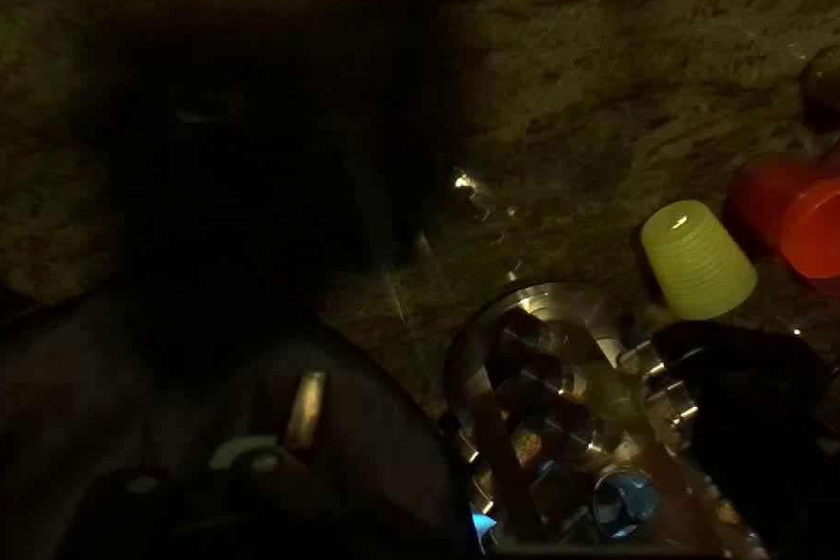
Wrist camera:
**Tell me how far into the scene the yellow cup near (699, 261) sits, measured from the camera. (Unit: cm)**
56.5cm.

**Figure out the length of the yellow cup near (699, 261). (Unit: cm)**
10.5cm.

